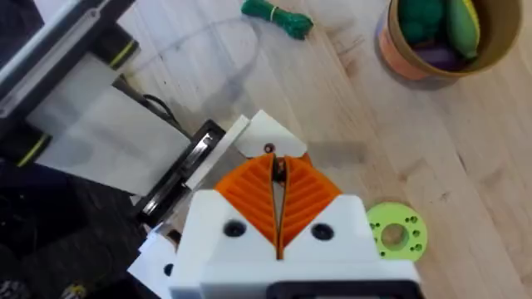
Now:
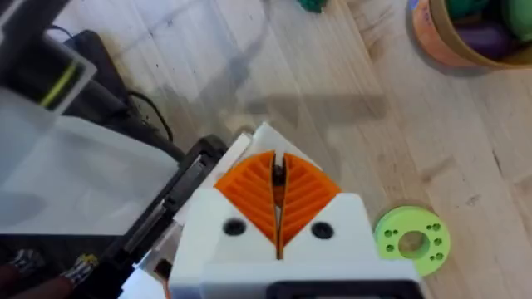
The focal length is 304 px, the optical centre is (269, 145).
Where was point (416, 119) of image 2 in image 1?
[389, 125]
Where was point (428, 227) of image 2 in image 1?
[406, 219]
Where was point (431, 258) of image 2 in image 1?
[411, 249]
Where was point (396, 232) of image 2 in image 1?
[378, 225]
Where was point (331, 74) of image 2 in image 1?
[315, 88]
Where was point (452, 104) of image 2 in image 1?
[418, 112]
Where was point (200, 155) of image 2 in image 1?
[207, 133]
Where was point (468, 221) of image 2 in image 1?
[442, 216]
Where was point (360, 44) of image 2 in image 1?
[338, 63]
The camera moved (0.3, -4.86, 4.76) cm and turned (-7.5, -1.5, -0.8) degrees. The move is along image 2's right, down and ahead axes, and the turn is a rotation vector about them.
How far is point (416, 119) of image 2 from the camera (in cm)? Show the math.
Match in image 1: (389, 125)
Lens distortion: small
Corrected for the turn = (389, 125) rotated by (7.5, 1.5, 0.8) degrees = (401, 86)
Parallax in y = 86 − 119 = -33 px
Pixels from centre = 86 − 145 = -59 px
Depth = (focal length × move down − pixels from centre × move ahead) / parallax = (304 × (-4.86) − (-59) × 4.76) / (-33) = (-1477.44 − (-280.84)) / (-33) = -1196.6 / (-33) = 36.3 cm
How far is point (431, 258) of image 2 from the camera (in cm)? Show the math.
Match in image 1: (411, 249)
Lens distortion: small
Corrected for the turn = (411, 249) rotated by (7.5, 1.5, 0.8) degrees = (414, 209)
Parallax in y = 209 − 258 = -49 px
Pixels from centre = 209 − 145 = 64 px
Depth = (focal length × move down − pixels from centre × move ahead) / parallax = (304 × (-4.86) − 64 × 4.76) / (-49) = (-1477.44 − 304.64) / (-49) = -1782.08 / (-49) = 36.4 cm
